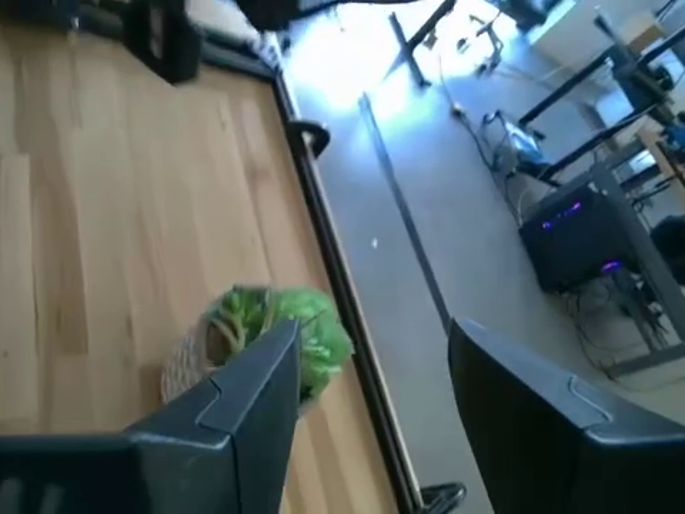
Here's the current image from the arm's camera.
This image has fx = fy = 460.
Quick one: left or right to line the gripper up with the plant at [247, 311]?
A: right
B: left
B
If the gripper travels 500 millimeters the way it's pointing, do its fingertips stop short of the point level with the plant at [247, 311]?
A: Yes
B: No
B
